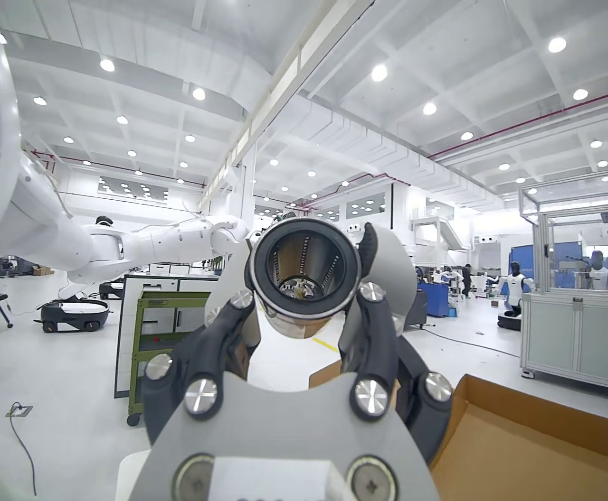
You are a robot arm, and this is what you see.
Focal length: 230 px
1. How far into the scene is the point at x=280, y=50, counting from the camera (feet)? No need to be exact. Format: JSON
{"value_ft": 8}
2. Camera distance of the point at x=537, y=259 (feet)? No need to be exact. Format: JSON
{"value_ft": 6}
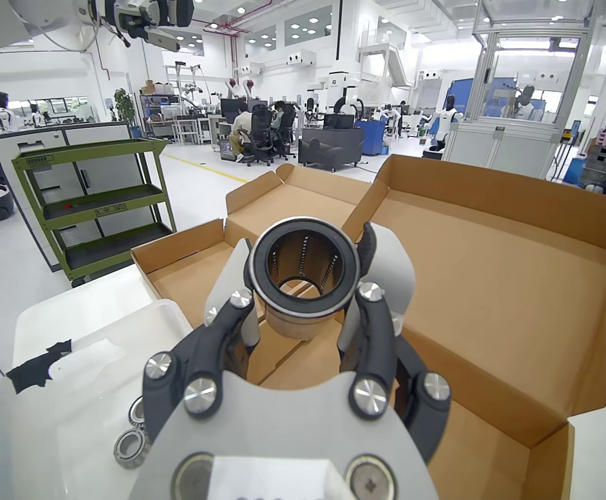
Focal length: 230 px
3. How far into the scene is the point at x=100, y=220, counting from the camera (feet)? No need to be exact. Format: JSON
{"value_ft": 5}
4. Camera distance of the point at x=319, y=50 (feet)? No need to be exact. Format: JSON
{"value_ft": 16}
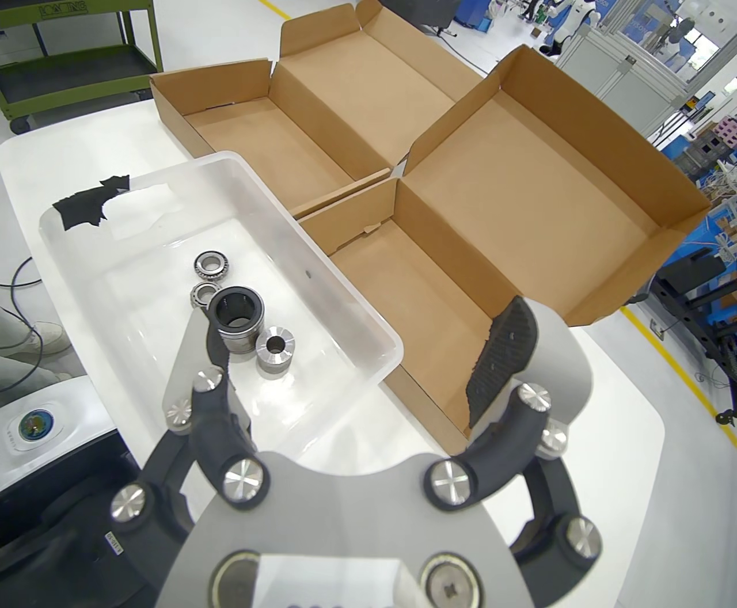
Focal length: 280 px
5. How far into the scene is the point at x=437, y=27, counting from the camera (feet)? No need to be exact. Format: JSON
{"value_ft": 9}
6. Camera distance of the point at x=619, y=318 (feet)? No need to be exact. Format: JSON
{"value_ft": 5}
